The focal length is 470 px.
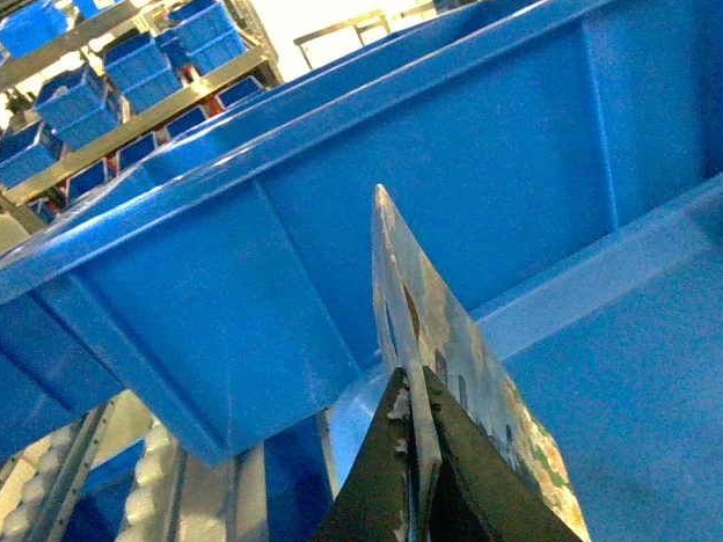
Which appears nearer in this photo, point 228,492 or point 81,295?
point 81,295

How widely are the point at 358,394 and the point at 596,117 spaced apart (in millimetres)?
213

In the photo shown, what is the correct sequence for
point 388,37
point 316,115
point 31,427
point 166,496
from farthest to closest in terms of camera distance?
point 388,37 → point 31,427 → point 166,496 → point 316,115

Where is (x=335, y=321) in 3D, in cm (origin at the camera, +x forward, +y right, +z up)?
(26.9, -1.5, -2.9)

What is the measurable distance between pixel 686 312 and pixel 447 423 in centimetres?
24.5

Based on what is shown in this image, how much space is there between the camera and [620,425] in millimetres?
223

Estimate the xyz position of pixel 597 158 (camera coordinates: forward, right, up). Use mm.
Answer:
(276, 140, 67)

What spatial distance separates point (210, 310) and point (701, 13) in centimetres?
31.7

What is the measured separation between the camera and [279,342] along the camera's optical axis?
0.268 m

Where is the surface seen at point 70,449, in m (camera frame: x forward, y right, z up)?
(0.493, -0.310, -0.191)

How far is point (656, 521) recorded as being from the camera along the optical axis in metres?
0.184

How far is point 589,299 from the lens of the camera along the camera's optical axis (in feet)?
0.944

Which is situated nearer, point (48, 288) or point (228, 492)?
point (48, 288)

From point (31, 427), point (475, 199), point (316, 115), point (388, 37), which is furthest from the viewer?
point (388, 37)

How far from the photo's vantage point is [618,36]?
0.250 metres

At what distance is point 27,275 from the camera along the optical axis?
0.215 m

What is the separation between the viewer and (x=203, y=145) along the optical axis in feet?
1.970

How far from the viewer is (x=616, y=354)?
25.6 centimetres

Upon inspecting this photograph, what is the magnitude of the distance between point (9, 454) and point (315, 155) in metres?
0.530

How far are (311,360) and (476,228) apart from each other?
0.411 feet

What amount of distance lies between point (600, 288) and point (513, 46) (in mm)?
154

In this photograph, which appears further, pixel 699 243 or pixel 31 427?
pixel 31 427

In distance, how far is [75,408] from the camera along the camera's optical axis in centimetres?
51.2
